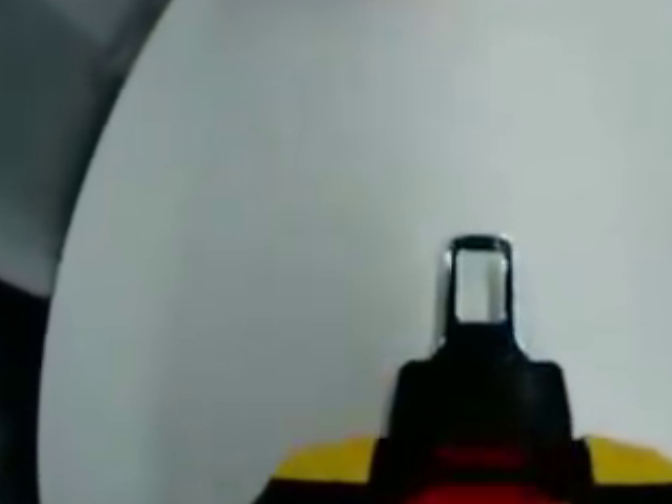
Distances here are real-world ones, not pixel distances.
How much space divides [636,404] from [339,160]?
143 millimetres

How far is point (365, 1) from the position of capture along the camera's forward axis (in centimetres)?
23.1

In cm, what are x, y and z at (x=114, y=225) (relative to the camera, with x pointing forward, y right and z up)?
(20.4, -10.8, 1.1)

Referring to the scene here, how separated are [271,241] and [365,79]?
8.6cm

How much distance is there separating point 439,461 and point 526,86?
0.156m

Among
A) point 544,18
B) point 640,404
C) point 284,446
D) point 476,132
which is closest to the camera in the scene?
point 640,404

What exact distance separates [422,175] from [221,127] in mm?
101

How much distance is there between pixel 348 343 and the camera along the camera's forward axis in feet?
0.500

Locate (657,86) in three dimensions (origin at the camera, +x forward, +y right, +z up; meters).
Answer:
(0.164, 0.143, 0.078)

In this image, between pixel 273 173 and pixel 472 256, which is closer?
pixel 472 256

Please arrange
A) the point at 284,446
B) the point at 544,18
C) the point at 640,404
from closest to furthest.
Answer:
the point at 640,404
the point at 284,446
the point at 544,18

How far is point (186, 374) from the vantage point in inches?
6.42

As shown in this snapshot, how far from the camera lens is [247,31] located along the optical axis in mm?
243

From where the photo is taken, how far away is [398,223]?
0.166m

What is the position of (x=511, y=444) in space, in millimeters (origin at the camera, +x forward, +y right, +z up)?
(105, 42, -50)

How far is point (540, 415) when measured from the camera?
110 mm

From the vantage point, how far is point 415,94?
0.626 ft

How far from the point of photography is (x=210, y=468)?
0.147 meters

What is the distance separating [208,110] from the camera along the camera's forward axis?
0.721 feet

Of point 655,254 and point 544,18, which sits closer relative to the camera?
point 655,254

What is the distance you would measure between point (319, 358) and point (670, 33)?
23.4cm

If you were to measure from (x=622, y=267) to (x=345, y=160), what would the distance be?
0.373 feet
